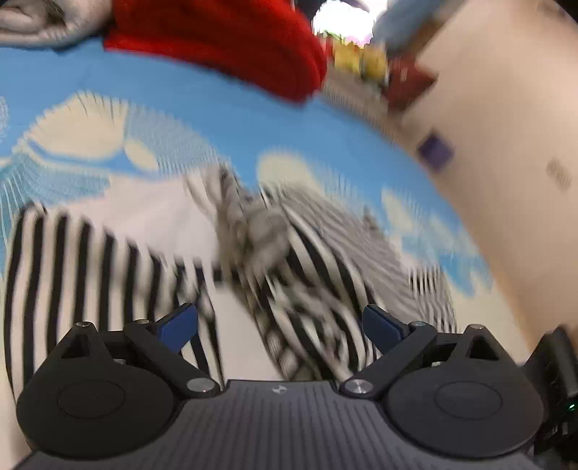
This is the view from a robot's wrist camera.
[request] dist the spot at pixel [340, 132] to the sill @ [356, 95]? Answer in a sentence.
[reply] The segment joining the spot at pixel [340, 132] and the sill @ [356, 95] has a length of 72.6 cm.
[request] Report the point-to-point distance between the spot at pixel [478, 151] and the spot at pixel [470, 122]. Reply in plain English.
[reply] Straight-line distance, the spot at pixel [478, 151] to the spot at pixel [470, 122]: 19.4 cm.
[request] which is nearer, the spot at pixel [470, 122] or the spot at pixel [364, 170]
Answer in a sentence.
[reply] Between the spot at pixel [470, 122] and the spot at pixel [364, 170], the one that comes first in depth is the spot at pixel [364, 170].
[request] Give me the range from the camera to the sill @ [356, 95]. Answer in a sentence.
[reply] The camera is separated from the sill @ [356, 95] by 127.5 cm.
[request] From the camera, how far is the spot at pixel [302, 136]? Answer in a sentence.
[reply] In this image, the depth of the spot at pixel [302, 136] is roughly 55.1 cm.
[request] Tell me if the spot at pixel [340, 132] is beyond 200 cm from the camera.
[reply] no
